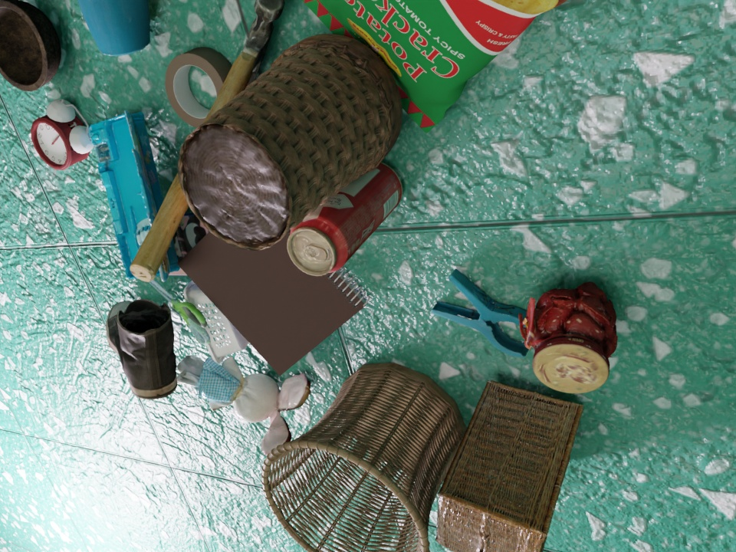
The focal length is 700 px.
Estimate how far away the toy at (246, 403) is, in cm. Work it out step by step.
Opposite edges: (187, 355), (290, 440)
Actual span: about 20.3 cm
Span in the image = sqrt((290 - 187)^2 + (440 - 355)^2) = 134 px
Distance from the camera = focal length * actual span / span in the image = 700 * 20.3 / 134 = 106.0 cm
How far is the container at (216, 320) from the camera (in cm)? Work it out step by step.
Opposite edges: (185, 285), (242, 350)
Actual span: about 12.5 cm
Span in the image = sqrt((242 - 185)^2 + (350 - 285)^2) = 86 px
Distance from the camera = focal length * actual span / span in the image = 700 * 12.5 / 86 = 101.7 cm
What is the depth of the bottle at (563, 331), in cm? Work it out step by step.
Opposite edges: (584, 282), (584, 393)
Actual span: about 11.4 cm
Span in the image = 393 - 282 = 111 px
Distance from the camera = focal length * actual span / span in the image = 700 * 11.4 / 111 = 71.9 cm
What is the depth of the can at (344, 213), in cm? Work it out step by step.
Opposite edges: (294, 264), (398, 176)
Actual span: about 14.7 cm
Span in the image = sqrt((398 - 294)^2 + (264 - 176)^2) = 136 px
Distance from the camera = focal length * actual span / span in the image = 700 * 14.7 / 136 = 75.7 cm
